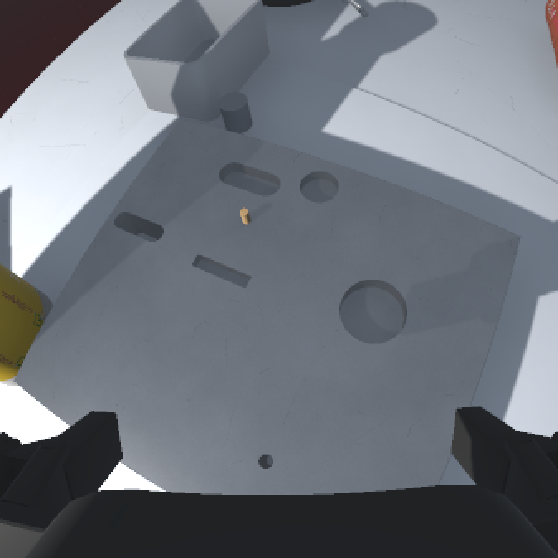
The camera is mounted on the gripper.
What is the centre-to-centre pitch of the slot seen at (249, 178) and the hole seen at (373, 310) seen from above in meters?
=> 0.099 m.
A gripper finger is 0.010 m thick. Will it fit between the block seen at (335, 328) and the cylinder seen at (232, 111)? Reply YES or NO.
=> YES.
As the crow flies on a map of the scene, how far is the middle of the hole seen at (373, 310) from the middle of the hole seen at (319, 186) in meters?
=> 0.074 m.
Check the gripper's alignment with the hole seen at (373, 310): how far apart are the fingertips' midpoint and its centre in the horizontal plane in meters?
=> 0.068 m.
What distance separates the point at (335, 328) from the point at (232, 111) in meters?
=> 0.156 m.
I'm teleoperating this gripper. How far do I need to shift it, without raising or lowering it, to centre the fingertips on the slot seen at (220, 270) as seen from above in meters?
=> 0.091 m.
